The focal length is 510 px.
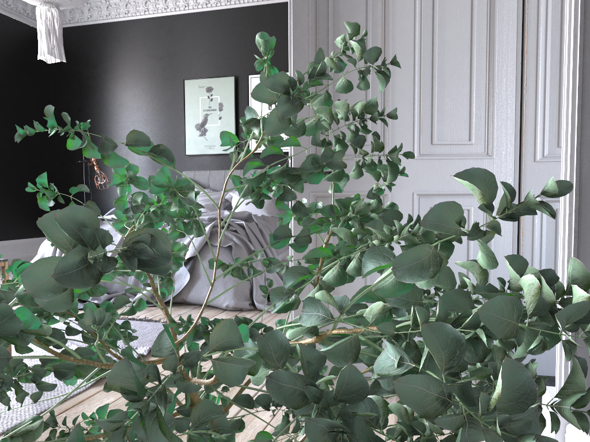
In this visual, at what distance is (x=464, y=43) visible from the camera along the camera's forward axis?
2407 mm

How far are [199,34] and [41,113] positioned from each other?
2.75 metres

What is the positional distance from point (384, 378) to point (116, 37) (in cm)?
823

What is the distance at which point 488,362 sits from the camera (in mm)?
553

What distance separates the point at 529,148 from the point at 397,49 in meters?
0.78

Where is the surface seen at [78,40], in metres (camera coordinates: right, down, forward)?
(-3.28, -2.89, 7.73)

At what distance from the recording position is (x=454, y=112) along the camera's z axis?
2.43 meters

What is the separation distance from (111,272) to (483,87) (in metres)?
2.11

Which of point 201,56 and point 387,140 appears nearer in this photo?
point 387,140

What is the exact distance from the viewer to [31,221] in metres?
7.59

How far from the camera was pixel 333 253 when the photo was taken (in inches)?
34.3

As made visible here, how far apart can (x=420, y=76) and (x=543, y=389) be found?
2.28 metres

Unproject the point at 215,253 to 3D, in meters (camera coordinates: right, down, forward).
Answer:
(-0.66, 0.19, 4.26)

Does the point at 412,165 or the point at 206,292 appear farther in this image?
the point at 206,292

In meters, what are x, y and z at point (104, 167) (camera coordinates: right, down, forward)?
(-2.88, -0.96, 7.74)

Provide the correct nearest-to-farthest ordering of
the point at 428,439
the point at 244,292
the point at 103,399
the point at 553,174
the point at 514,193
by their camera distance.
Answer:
the point at 514,193
the point at 428,439
the point at 103,399
the point at 553,174
the point at 244,292

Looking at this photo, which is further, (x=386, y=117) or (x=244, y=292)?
(x=244, y=292)

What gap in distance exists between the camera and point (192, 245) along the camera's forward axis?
427 centimetres

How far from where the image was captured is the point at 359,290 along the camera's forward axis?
0.45m

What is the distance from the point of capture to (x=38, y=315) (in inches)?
35.8

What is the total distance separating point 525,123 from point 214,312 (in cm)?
258

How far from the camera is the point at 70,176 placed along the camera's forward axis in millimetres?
7909

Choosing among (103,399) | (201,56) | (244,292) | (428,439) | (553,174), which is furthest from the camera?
(201,56)
